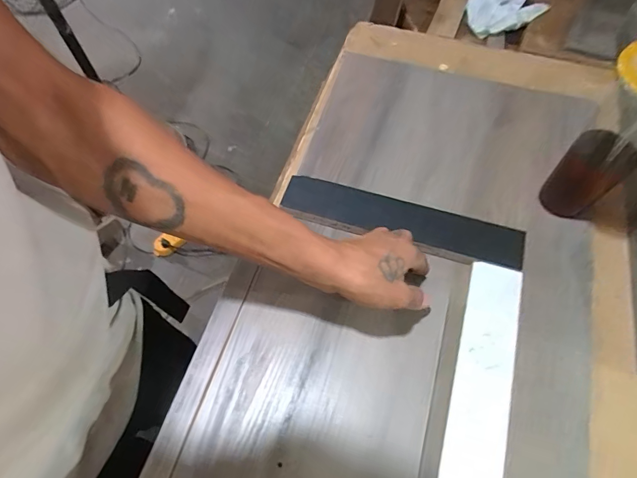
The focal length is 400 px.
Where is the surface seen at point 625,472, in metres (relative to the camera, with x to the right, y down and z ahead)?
(0.284, 0.218, 0.369)

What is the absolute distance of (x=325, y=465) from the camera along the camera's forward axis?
13.05 inches

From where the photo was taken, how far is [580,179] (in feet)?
1.551

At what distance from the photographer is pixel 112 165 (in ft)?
0.917

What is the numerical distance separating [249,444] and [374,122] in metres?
0.452

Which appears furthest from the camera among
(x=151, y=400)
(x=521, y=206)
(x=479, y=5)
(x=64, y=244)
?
(x=479, y=5)

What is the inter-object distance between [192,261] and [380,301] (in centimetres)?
119.7

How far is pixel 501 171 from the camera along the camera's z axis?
0.534m

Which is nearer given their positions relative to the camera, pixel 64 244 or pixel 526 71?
pixel 64 244

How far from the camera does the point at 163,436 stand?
35.0 cm

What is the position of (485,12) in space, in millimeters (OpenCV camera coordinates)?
(575, -779, 1474)

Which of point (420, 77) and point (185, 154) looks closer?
point (185, 154)

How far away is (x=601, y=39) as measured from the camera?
1.346m

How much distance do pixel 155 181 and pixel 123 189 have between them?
2.4 cm

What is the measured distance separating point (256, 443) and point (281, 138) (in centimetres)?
146.8

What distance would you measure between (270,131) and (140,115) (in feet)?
4.777

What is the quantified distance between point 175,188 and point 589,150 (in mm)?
450

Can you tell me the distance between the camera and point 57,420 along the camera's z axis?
11.64 inches

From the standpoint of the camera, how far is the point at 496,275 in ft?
1.464

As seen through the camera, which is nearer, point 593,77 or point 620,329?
point 620,329

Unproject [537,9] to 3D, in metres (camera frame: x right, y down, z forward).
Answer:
(0.724, -0.759, 1.429)

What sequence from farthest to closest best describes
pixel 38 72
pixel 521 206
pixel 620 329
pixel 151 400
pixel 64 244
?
pixel 151 400, pixel 521 206, pixel 620 329, pixel 64 244, pixel 38 72

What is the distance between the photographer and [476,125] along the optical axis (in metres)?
0.556
